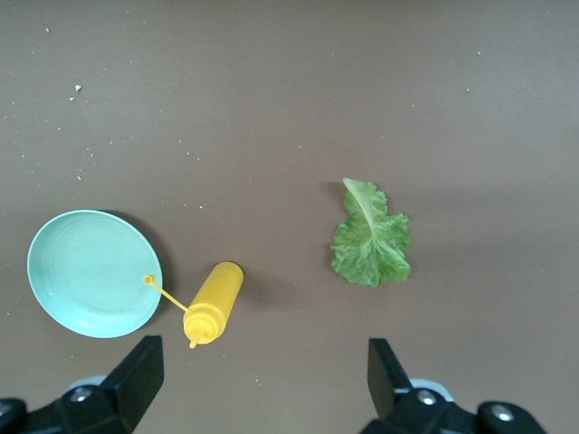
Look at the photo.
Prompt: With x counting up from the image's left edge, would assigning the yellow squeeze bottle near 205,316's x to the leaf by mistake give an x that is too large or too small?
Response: too small

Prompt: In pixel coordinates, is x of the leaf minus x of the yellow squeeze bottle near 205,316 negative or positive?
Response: positive

